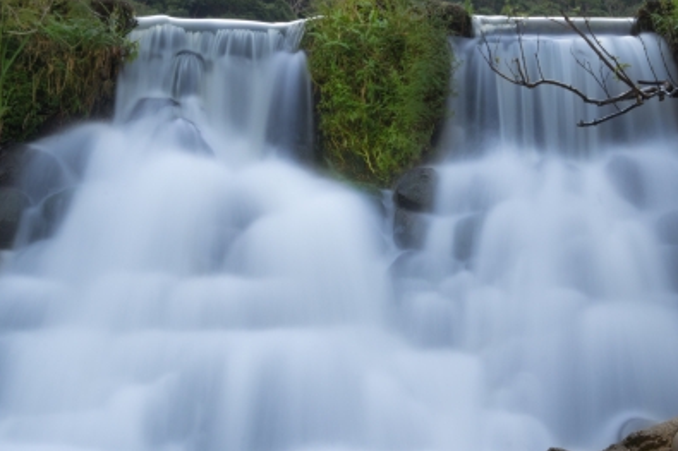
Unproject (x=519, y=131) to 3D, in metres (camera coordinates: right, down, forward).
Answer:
(1.75, -0.92, 9.83)

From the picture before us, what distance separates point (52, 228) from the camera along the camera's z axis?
8360 millimetres

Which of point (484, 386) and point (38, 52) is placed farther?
point (38, 52)

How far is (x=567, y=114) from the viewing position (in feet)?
32.3

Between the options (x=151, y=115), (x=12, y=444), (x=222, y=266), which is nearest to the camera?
(x=12, y=444)

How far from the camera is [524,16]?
36.2 feet

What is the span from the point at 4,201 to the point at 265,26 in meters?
3.70

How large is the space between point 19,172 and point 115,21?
81.1 inches

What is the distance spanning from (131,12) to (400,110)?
3.00 m

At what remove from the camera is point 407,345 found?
718 cm

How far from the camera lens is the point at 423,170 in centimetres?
898

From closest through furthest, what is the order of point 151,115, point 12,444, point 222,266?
point 12,444
point 222,266
point 151,115

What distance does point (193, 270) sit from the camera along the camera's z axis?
7.93 m

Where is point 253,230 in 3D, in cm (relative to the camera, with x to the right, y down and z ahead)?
(-70, 4, 832)

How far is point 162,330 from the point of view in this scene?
23.6ft

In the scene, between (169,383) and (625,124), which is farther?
(625,124)

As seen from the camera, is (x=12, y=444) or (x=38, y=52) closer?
(x=12, y=444)

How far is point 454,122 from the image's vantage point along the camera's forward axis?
9975 millimetres

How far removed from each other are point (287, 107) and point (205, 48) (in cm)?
113

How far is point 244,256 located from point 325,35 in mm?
2897

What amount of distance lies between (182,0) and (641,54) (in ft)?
31.3

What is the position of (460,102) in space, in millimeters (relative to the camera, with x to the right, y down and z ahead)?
(1212, -1227, 10094)

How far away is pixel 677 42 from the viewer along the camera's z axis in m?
10.1
